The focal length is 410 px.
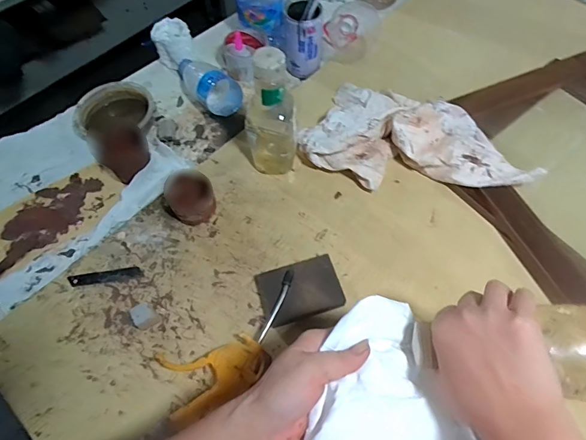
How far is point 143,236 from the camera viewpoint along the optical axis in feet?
1.979

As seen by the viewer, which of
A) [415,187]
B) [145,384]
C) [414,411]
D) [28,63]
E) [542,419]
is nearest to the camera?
[542,419]

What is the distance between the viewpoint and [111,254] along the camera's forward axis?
0.587m

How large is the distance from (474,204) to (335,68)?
0.357 metres

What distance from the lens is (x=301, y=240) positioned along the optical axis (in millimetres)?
593

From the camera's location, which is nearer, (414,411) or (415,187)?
(414,411)

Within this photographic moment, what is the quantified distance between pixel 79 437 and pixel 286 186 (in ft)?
1.394

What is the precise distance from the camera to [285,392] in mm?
317

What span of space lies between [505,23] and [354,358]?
0.811 m

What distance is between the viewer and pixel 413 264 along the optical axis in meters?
0.583

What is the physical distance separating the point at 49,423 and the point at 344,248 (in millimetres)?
427

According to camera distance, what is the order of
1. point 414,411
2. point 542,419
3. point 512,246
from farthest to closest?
point 512,246 → point 414,411 → point 542,419

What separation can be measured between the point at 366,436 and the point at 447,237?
352 millimetres

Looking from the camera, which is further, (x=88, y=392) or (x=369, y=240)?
(x=369, y=240)

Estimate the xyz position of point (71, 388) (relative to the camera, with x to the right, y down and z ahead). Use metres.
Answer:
(-0.274, 0.207, 0.507)

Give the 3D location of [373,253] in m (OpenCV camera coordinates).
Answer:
(0.116, 0.049, 0.593)

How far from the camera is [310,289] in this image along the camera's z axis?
53.5 cm

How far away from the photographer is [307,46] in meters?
0.713

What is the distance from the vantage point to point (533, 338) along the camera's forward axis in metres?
0.289

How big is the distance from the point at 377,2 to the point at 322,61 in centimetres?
20.0

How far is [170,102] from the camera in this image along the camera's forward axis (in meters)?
0.753

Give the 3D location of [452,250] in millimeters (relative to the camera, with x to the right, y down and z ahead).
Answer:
(230, 44, 591)
